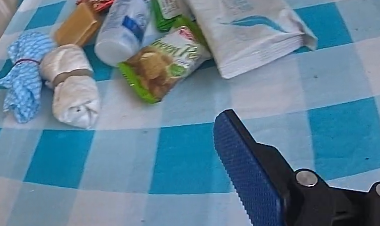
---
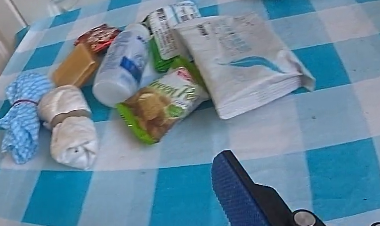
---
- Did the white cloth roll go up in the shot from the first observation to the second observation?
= no
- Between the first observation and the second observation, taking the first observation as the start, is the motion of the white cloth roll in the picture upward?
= no
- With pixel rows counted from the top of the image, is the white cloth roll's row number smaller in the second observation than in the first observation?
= no
